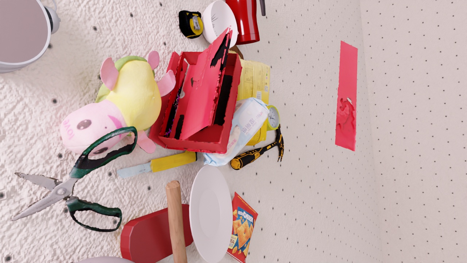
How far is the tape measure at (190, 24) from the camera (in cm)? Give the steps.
Edges: (190, 11), (190, 38)
Physical size across the line of sight ~ 6.2 cm
Size in the image = 38 - 11 = 27 px
Focal length ~ 330 px
Distance from the camera = focal length * physical size / size in the image = 330 * 6.2 / 27 = 75.8 cm
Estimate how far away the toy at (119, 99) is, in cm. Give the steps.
Edges: (157, 52), (66, 147)
Physical size across the line of sight ~ 22.2 cm
Size in the image = sqrt((157 - 66)**2 + (147 - 52)**2) = 132 px
Distance from the camera = focal length * physical size / size in the image = 330 * 22.2 / 132 = 55.5 cm
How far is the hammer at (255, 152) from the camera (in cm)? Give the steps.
Edges: (232, 168), (281, 133)
Physical size across the line of sight ~ 17.8 cm
Size in the image = sqrt((281 - 232)**2 + (168 - 133)**2) = 60 px
Distance from the camera = focal length * physical size / size in the image = 330 * 17.8 / 60 = 97.9 cm
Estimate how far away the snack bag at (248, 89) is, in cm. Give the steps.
Edges: (237, 48), (254, 145)
Physical size across the line of sight ~ 25.5 cm
Size in the image = sqrt((254 - 237)**2 + (145 - 48)**2) = 98 px
Distance from the camera = focal length * physical size / size in the image = 330 * 25.5 / 98 = 85.9 cm
